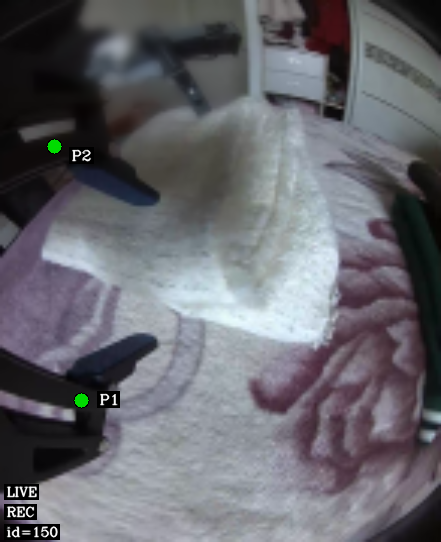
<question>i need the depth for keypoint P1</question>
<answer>5.1 cm</answer>
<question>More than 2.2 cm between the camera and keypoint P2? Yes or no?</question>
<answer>Yes</answer>
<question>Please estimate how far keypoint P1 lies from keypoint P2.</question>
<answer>8.1 cm</answer>
